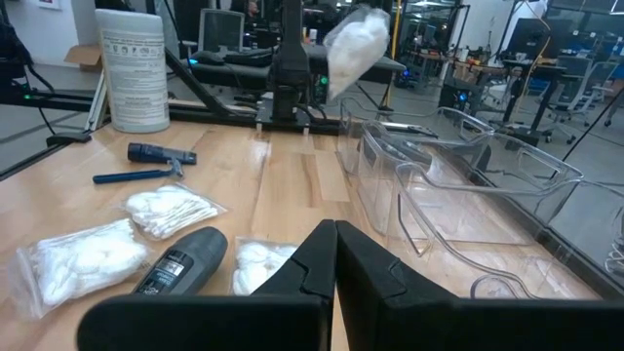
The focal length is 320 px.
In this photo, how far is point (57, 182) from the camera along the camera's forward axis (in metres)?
0.422

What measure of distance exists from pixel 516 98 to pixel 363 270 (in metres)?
5.407

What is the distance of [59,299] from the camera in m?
0.244

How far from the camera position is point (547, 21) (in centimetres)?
423.7

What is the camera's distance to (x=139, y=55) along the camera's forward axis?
0.556 m

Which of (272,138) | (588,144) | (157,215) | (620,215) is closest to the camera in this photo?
(157,215)

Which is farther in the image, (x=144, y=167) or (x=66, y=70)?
(x=66, y=70)

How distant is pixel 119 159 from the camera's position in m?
0.506

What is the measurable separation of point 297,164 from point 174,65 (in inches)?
13.66

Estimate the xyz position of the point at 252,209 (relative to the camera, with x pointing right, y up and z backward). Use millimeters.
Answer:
(-76, -42, -420)

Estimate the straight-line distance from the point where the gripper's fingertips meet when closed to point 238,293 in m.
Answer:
0.192

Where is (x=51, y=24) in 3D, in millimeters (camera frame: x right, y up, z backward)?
(-3858, 2286, -4682)

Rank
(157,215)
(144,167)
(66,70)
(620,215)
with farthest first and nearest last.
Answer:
(66,70), (144,167), (620,215), (157,215)

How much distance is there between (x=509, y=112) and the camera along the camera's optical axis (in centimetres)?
457.0

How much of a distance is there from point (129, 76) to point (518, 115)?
5504mm

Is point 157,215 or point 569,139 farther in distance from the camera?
point 569,139

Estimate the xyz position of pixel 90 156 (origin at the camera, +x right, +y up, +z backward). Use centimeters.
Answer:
(-35.3, 3.4, -50.5)

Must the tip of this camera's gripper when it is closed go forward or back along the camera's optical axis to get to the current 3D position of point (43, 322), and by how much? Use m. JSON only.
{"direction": "forward", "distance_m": 0.129}

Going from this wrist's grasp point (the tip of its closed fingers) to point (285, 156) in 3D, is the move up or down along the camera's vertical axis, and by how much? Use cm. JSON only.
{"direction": "up", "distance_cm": 5.8}

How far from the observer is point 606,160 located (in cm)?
385.7

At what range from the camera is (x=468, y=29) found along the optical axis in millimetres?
5045

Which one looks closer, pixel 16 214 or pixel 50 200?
pixel 16 214

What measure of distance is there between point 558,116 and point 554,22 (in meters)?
1.275

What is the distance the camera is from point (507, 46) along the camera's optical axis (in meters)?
4.333

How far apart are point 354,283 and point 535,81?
5.607m

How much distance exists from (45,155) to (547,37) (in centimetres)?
537.3

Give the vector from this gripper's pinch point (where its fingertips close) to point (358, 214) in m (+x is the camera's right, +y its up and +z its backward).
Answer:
(0.057, -0.033, -0.329)
